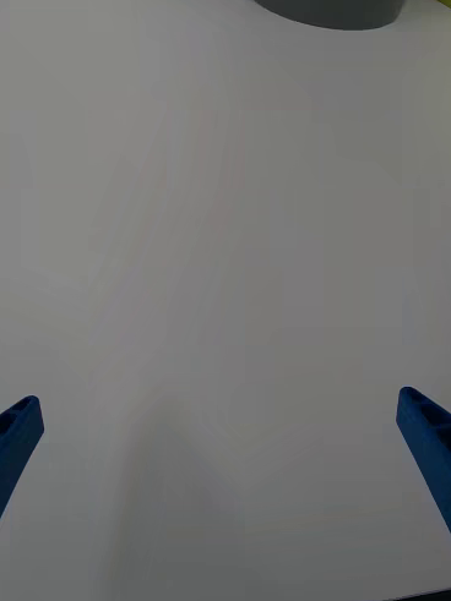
the surface at (314,67) distance from the surface at (6,291): 11.6 in
nearer to lens (the surface at (257,154) / the surface at (53,218)): The surface at (53,218)
camera range to the surface at (314,67): 14.8 in
viewer distance to the surface at (439,277): 10.0 in
camera depth of the surface at (163,0): 16.7 in
Distance (the surface at (257,154), the surface at (163,0)): 9.3 in
the surface at (6,291) z-depth: 8.8 in
direct distance the surface at (439,277)–the surface at (53,218): 8.1 in
